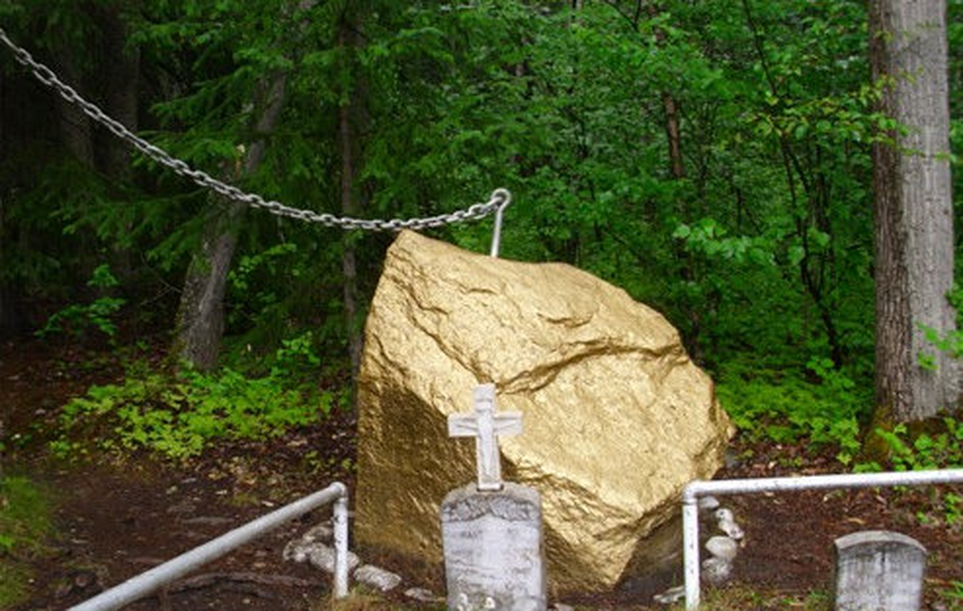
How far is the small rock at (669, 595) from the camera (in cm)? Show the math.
Endpoints: (654, 601), (685, 589)
Actual size ≈ 19.1 cm
Size in the image = √((685 − 654)² + (601 − 589)²) = 33 px
Focal length ≈ 850 px
Depth = focal length × actual size ÷ size in the image = 850 × 19.1 ÷ 33 = 492.0 cm
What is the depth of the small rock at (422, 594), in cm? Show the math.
Endpoints: (405, 590), (439, 600)
Actual size ≈ 21.2 cm
Size in the image = √((439 − 405)² + (600 − 590)²) = 35 px
Depth = focal length × actual size ÷ size in the image = 850 × 21.2 ÷ 35 = 514.9 cm
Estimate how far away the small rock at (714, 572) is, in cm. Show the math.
Endpoints: (700, 570), (731, 570)
Actual size ≈ 19.2 cm
Size in the image = 731 − 700 = 31 px
Depth = focal length × actual size ÷ size in the image = 850 × 19.2 ÷ 31 = 526.5 cm
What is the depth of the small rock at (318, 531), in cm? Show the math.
Endpoints: (301, 537), (332, 529)
Actual size ≈ 22.4 cm
Size in the image = √((332 − 301)² + (537 − 529)²) = 32 px
Depth = focal length × actual size ÷ size in the image = 850 × 22.4 ÷ 32 = 595.0 cm
